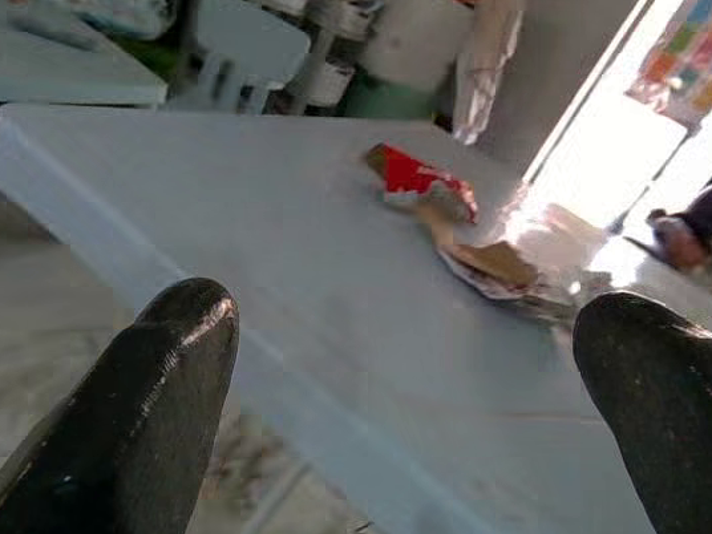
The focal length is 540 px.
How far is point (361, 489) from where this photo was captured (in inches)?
9.53

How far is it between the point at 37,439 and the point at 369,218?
1.289 ft

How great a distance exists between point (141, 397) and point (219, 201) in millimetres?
306

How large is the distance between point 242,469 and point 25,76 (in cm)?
80.6

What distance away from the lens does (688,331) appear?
7.9cm

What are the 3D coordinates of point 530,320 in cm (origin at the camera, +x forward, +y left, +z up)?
(41.7, -13.6, -4.2)

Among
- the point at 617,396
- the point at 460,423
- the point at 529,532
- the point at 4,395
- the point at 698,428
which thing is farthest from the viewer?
the point at 4,395

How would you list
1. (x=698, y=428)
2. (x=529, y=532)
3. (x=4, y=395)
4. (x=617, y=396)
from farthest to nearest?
1. (x=4, y=395)
2. (x=529, y=532)
3. (x=617, y=396)
4. (x=698, y=428)

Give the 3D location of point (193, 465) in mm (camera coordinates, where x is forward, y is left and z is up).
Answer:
(83, 25, -30)

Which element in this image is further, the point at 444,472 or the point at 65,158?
the point at 65,158

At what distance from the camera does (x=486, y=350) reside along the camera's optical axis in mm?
349

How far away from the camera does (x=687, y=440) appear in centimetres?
7.0

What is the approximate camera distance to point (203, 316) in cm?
8.7

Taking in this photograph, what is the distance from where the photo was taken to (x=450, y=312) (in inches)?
14.65

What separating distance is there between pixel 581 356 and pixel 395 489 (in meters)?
0.157

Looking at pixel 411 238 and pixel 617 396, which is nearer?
pixel 617 396

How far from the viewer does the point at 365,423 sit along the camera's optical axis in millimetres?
243

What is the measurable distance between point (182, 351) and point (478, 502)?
195 millimetres

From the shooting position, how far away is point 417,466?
234 mm

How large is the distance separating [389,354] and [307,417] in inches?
2.62

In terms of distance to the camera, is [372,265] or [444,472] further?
[372,265]

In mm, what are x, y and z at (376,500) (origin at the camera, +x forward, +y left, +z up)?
(239, -9, -103)

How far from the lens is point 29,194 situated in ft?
1.030
